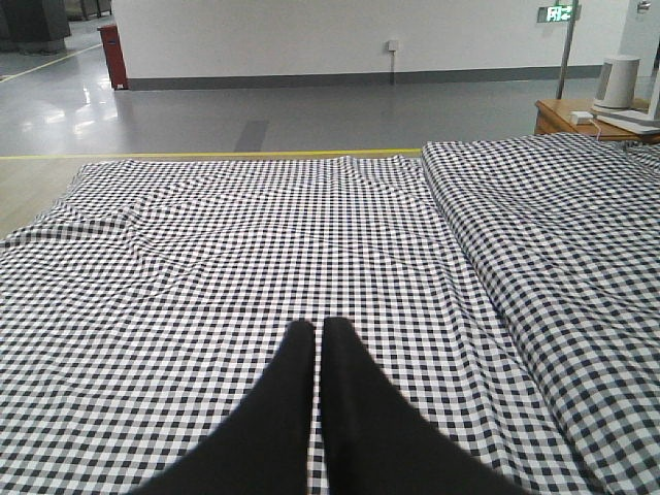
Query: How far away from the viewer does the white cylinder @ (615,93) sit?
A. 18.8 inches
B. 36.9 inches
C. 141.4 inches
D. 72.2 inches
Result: D
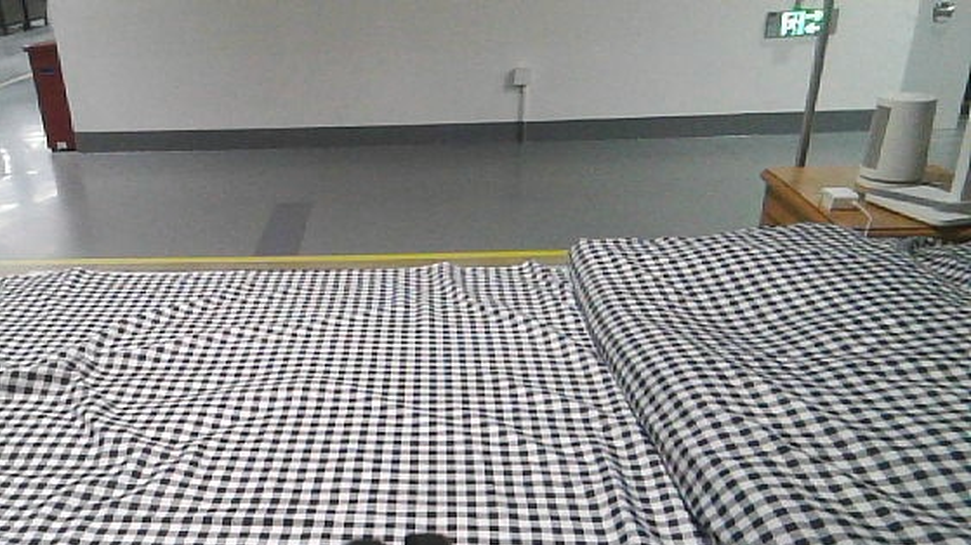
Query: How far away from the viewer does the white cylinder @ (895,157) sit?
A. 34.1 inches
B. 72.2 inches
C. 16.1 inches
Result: B
